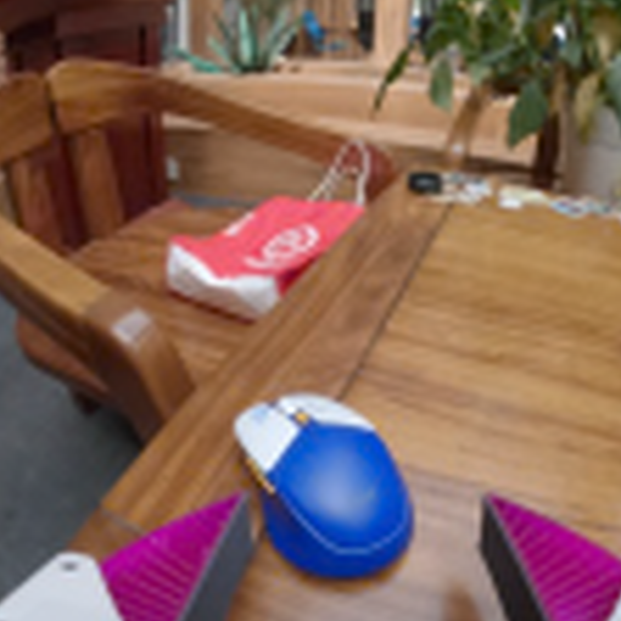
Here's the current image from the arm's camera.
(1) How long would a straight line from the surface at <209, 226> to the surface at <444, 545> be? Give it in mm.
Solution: 806
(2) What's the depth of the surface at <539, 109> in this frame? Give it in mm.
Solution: 815
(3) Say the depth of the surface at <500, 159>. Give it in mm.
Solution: 1503
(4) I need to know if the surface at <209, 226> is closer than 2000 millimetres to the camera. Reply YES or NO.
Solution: YES
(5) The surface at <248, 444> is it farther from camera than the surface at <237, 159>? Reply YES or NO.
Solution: NO
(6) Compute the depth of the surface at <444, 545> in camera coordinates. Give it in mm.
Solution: 203
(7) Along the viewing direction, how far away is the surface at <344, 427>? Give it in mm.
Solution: 217
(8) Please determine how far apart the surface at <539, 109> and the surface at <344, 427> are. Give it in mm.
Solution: 857
